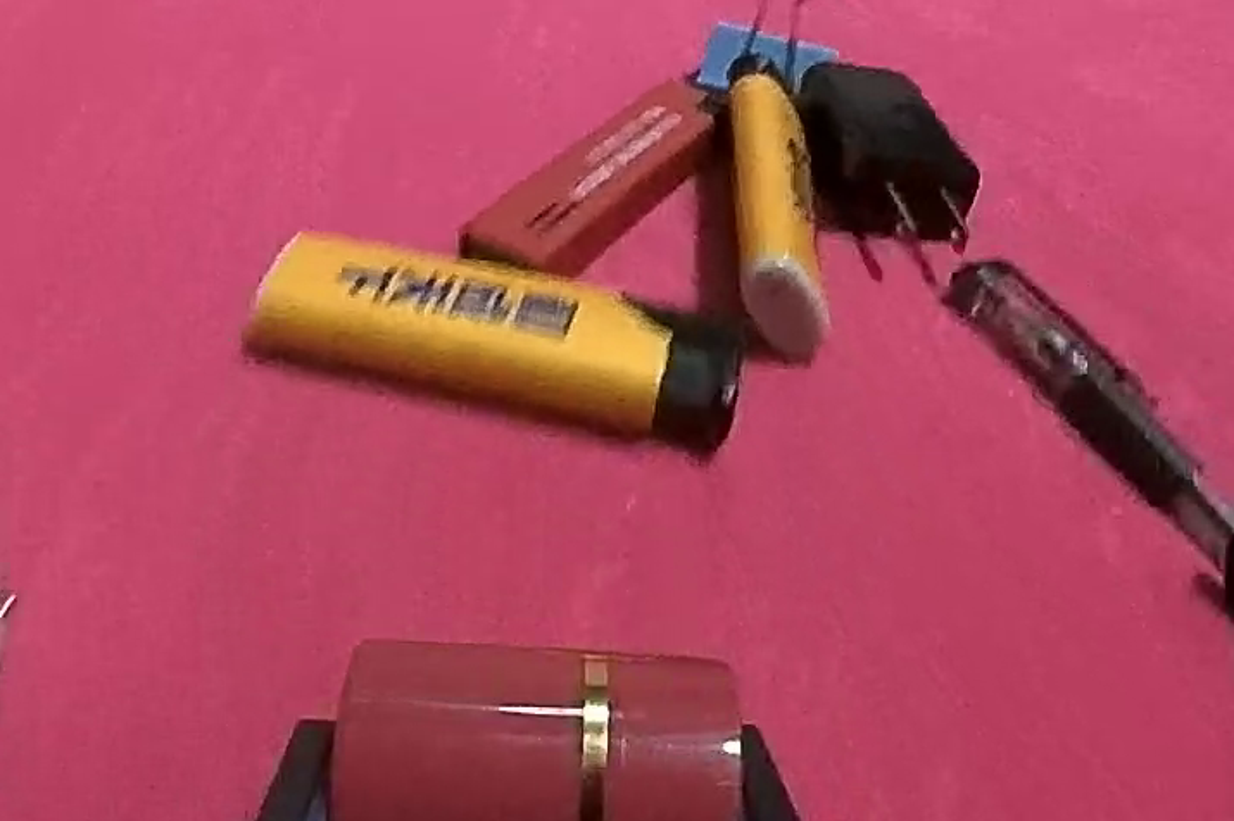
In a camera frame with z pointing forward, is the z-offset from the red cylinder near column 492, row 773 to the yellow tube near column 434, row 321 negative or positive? positive
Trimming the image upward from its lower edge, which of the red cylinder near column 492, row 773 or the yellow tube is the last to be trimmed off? the yellow tube
